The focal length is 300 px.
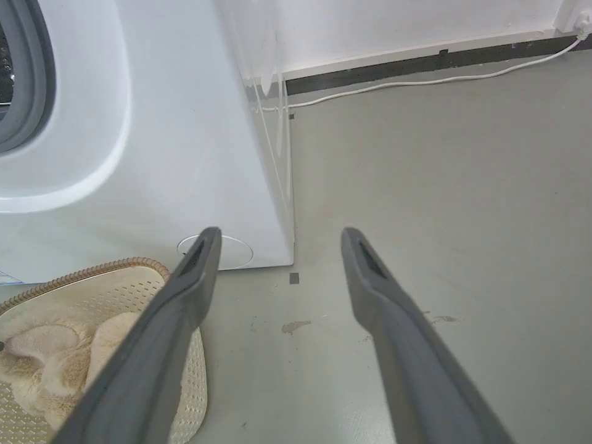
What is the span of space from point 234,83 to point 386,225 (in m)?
0.399

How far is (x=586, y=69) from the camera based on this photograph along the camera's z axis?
711 millimetres

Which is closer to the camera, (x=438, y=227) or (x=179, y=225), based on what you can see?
(x=179, y=225)

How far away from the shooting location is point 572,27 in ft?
2.261

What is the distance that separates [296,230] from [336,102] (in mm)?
398

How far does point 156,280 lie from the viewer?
0.398m

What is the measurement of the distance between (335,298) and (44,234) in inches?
17.39

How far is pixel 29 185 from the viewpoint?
340 mm

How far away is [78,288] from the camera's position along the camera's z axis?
392 millimetres

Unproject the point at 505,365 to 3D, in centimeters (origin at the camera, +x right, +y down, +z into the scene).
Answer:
(27.4, 18.8, 40.9)

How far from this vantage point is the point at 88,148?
0.300m

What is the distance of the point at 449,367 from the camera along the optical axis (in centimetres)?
6.5

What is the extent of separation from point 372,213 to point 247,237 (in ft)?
0.862

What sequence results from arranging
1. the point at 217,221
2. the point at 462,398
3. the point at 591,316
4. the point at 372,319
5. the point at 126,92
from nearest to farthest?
the point at 462,398 → the point at 372,319 → the point at 126,92 → the point at 217,221 → the point at 591,316

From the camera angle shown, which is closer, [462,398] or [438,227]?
[462,398]

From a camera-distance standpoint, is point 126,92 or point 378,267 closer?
point 378,267

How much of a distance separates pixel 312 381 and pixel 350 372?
0.054 meters

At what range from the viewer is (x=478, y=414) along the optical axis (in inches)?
2.25

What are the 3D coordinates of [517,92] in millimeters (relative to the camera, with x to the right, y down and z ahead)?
(496, -293, 700)

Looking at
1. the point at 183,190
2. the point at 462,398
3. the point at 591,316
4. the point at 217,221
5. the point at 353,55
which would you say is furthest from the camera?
the point at 353,55

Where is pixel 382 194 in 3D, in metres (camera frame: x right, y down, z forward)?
(0.163, -0.054, 0.595)

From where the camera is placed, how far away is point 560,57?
0.743 meters

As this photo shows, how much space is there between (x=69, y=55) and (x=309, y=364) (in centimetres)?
44.9
